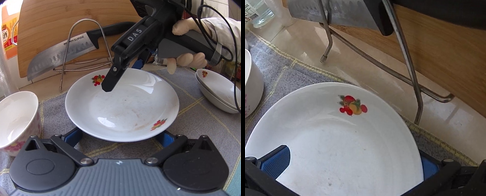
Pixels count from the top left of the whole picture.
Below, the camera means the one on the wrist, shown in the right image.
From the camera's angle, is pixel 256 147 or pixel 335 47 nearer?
pixel 256 147

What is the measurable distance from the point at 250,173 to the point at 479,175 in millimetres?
104

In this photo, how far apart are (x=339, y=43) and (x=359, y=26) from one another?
0.100 meters

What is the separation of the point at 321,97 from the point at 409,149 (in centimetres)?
9.9

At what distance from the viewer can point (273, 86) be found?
0.773 ft

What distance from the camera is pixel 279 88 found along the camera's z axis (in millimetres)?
229

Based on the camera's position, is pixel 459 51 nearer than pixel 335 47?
Yes

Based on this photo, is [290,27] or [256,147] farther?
[290,27]

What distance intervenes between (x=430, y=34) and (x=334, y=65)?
142 mm

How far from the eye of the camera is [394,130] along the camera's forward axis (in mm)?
141

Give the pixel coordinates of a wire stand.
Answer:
(356,22)

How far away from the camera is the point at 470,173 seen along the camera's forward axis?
7.8 cm

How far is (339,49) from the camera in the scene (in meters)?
0.229

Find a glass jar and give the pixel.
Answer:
(250, 5)

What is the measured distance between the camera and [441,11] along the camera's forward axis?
0.072m

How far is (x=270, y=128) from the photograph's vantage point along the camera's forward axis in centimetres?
17.7

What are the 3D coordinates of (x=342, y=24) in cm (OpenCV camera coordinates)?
(-2.0, -6.7, 15.7)

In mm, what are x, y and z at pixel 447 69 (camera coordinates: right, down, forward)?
(51, -18, 106)

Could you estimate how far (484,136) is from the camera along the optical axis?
0.459 ft
